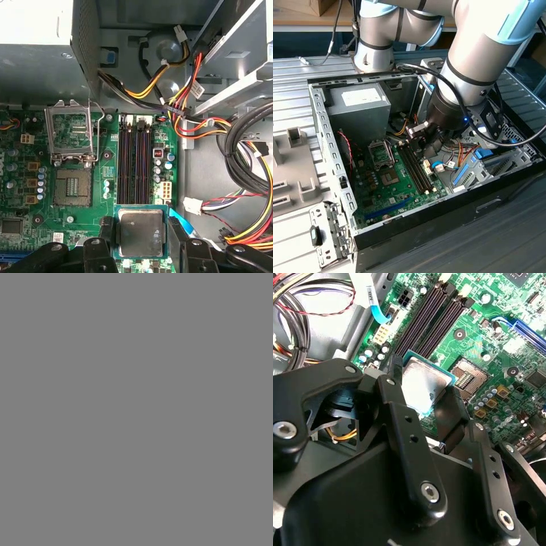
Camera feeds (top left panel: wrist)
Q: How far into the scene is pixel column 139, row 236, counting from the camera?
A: The camera is 153 millimetres from pixel column 139, row 236.
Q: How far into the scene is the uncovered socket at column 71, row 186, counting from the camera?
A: The camera is 249 millimetres from the uncovered socket at column 71, row 186.
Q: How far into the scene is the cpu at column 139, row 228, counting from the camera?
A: The camera is 154 millimetres from the cpu at column 139, row 228.
